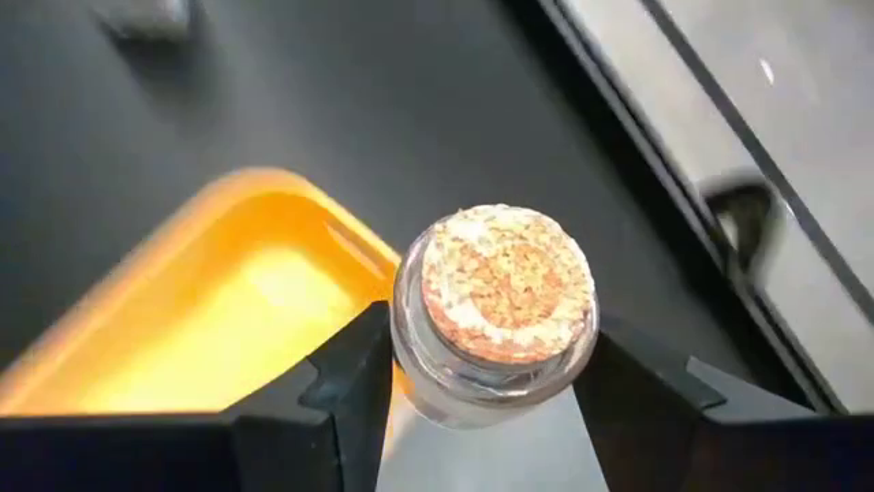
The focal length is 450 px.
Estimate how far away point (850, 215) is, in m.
1.384
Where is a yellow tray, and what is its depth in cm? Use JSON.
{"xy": [262, 267], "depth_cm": 22.6}
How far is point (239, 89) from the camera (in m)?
0.246
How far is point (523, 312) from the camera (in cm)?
7.6
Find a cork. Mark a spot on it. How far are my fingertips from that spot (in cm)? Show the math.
Where the fingertips would meet: at (480, 323), depth ≈ 10.9 cm
Cork: at (508, 284), depth ≈ 7.8 cm
Forward = object depth − fingertip depth = 7.8 − 10.9 = -3.1 cm
Right of the fingertips ≈ 0.2 cm
Down from the fingertips ≈ -1.2 cm
Total distance = √(forward² + right² + down²) = √((-3.1)² + 0.2² + (-1.2)²) = 3.3 cm
